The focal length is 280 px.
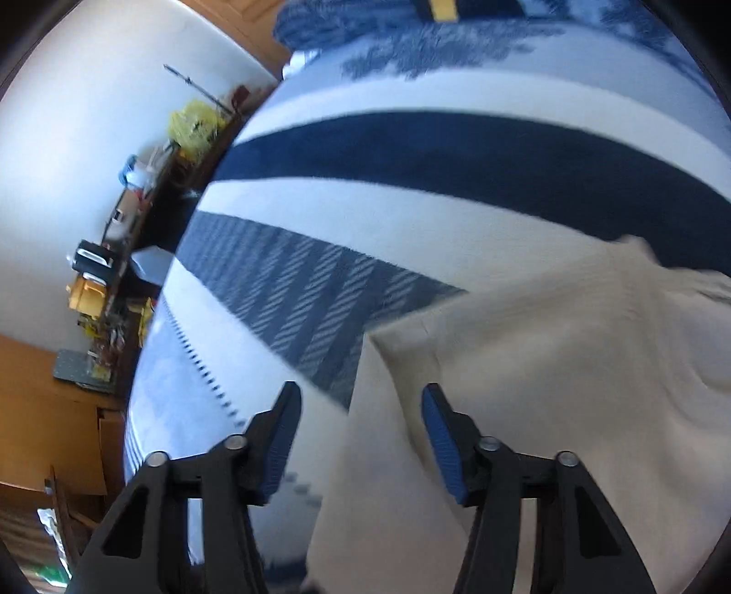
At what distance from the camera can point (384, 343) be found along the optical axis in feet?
0.510

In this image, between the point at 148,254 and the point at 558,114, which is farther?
the point at 148,254

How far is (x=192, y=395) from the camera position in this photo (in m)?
0.248

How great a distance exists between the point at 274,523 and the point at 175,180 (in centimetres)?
140.9

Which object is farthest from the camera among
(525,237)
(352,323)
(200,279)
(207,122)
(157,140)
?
(157,140)

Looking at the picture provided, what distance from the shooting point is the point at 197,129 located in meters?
0.881

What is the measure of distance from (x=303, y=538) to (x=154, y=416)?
0.288 meters

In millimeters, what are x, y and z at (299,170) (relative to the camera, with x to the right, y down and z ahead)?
(-63, -152, 263)

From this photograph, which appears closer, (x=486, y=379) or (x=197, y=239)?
(x=486, y=379)

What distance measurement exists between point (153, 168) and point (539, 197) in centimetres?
154.2

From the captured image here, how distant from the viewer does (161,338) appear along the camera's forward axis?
0.334 metres

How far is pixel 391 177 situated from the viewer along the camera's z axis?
194 mm

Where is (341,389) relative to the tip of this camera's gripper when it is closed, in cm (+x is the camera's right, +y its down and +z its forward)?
(-1.2, 0.8, 3.5)

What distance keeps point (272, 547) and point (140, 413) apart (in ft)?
1.086

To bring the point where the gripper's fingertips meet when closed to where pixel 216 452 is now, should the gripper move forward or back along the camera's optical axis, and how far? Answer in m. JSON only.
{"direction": "back", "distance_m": 0.059}

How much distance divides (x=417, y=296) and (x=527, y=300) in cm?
6.2

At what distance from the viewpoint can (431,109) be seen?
0.196 m

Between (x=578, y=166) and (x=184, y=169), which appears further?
(x=184, y=169)

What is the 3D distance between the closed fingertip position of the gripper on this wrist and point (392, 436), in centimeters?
2.9

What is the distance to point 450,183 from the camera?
0.546 ft

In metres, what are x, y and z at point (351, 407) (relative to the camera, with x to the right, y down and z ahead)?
(-0.005, 0.051, 0.149)

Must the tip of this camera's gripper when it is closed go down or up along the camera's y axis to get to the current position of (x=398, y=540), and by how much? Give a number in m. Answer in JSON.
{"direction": "down", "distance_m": 0.078}

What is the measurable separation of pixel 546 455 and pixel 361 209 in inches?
7.72

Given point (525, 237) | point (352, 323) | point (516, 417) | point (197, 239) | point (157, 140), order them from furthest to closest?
point (157, 140), point (197, 239), point (352, 323), point (525, 237), point (516, 417)

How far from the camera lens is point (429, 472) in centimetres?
12.0

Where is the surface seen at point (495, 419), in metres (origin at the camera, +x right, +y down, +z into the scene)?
(0.065, 0.050, 0.116)

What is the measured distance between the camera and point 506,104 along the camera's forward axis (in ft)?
0.518
